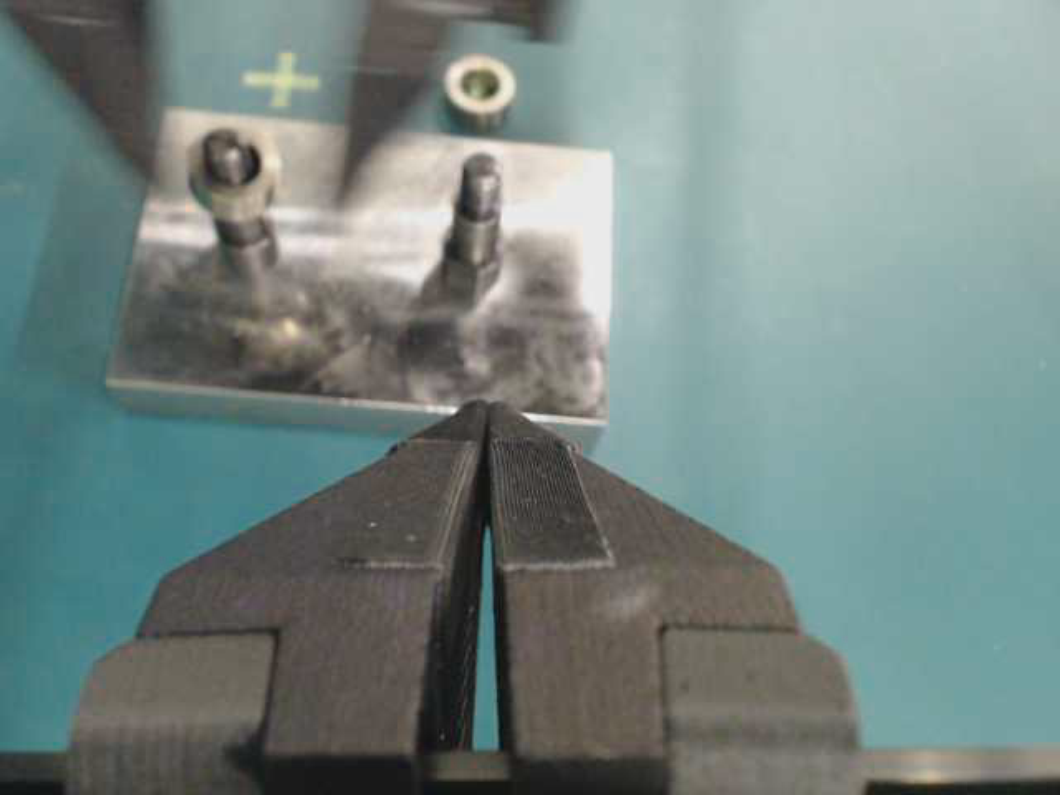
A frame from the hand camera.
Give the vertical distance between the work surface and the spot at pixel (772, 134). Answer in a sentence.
It's 0cm up.
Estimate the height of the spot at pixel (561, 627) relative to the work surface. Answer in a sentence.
It's 25cm up.
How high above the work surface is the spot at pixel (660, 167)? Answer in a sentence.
Its height is 0cm.
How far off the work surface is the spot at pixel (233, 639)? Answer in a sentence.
Its height is 25cm.
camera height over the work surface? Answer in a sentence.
The camera is at 32cm.
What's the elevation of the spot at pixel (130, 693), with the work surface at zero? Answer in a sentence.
Its height is 25cm.
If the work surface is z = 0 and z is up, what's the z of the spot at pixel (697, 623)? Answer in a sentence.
It's 25cm up.
